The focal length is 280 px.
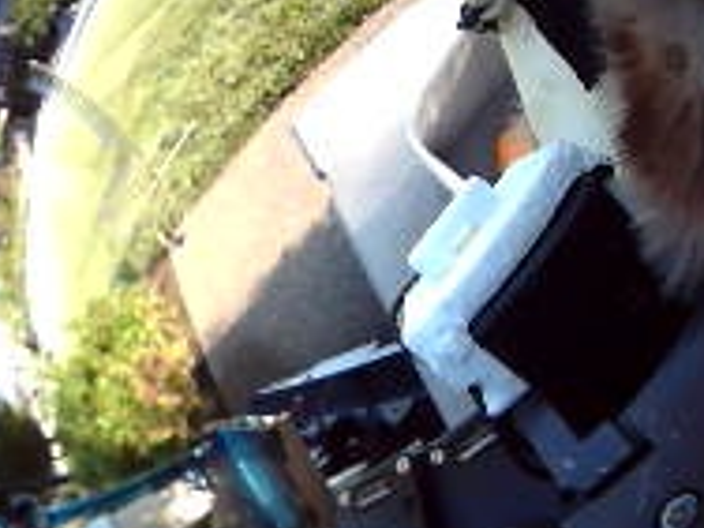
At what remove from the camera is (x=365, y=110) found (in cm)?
41.6

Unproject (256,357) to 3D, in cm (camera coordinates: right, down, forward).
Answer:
(-49.1, 50.1, 142.3)

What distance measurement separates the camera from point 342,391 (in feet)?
2.462

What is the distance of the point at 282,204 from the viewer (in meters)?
1.226

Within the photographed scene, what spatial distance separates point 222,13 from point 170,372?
8.154 ft

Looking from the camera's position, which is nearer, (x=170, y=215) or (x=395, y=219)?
(x=395, y=219)

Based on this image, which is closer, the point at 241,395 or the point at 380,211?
the point at 380,211

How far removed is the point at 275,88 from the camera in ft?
3.792

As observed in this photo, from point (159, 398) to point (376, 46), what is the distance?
208.0 cm

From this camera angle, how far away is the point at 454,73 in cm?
22.1

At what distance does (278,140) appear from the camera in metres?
1.210

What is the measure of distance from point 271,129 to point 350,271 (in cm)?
78.7

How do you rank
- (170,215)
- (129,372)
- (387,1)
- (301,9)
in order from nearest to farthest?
(387,1) → (301,9) → (129,372) → (170,215)

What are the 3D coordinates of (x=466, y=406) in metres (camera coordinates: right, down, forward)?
(0.175, 0.222, 0.404)

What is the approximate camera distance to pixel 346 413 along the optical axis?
75.0 centimetres

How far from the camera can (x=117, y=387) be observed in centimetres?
131.8

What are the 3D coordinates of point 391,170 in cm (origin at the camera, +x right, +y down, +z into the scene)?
(6.1, -14.0, 41.1)

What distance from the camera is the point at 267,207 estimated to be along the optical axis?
1271 millimetres

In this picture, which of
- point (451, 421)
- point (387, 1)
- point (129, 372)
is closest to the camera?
point (451, 421)

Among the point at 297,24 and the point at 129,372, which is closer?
the point at 297,24

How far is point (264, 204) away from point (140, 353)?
4.358ft

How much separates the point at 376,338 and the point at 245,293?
0.736m

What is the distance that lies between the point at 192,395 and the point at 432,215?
203.1 cm
